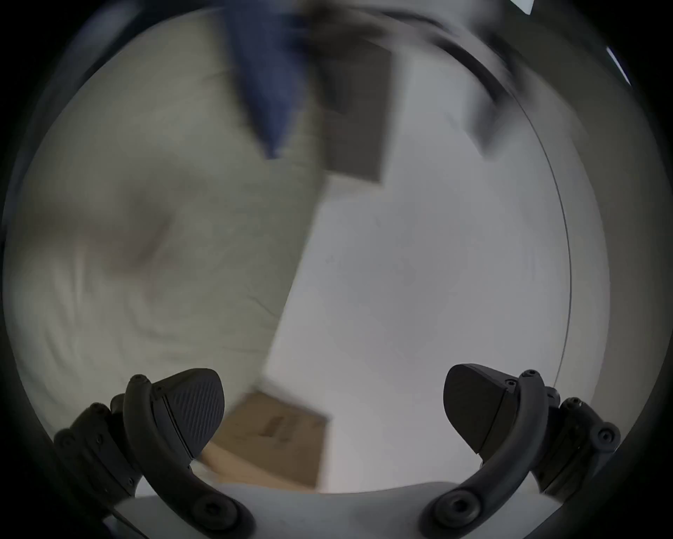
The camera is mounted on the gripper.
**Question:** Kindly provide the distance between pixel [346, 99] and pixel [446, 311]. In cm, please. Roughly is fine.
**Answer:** It comes to 130 centimeters.

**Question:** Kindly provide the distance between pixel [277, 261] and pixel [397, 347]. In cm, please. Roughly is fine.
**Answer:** It comes to 84 centimeters.

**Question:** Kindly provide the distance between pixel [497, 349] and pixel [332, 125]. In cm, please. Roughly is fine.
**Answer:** It comes to 177 centimeters.

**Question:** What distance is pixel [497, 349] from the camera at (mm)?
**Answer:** The depth is 1078 millimeters.

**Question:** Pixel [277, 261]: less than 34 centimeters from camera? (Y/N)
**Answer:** N

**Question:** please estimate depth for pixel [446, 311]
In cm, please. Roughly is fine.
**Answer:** About 116 centimeters.

